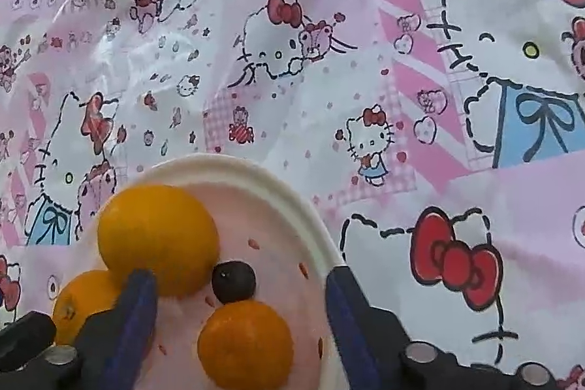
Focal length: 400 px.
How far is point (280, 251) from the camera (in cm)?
19.5
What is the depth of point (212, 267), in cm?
20.6
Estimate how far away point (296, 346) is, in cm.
17.3
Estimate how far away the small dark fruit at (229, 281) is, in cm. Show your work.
True size ~ 2.3 cm
Edge pixels: (211, 286), (255, 276)
Size in the image = sqrt((255 - 211)**2 + (286 - 276)**2) = 45 px
Depth = focal length * true size / size in the image = 400 * 2.3 / 45 = 20.4 cm
